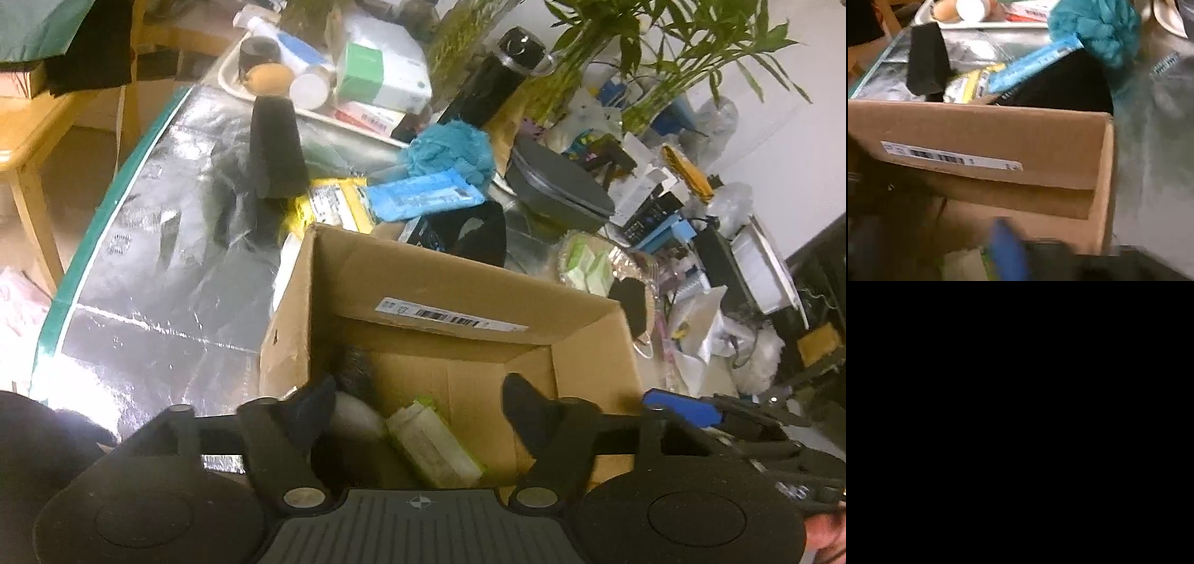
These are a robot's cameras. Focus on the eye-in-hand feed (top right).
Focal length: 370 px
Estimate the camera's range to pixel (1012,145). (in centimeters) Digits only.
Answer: 25.7
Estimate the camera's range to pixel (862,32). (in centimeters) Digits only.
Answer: 79.1
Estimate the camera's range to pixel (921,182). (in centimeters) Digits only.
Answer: 37.1
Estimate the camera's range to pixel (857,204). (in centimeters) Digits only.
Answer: 34.8
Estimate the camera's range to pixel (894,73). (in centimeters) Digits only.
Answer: 58.4
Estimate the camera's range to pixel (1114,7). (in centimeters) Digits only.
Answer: 43.4
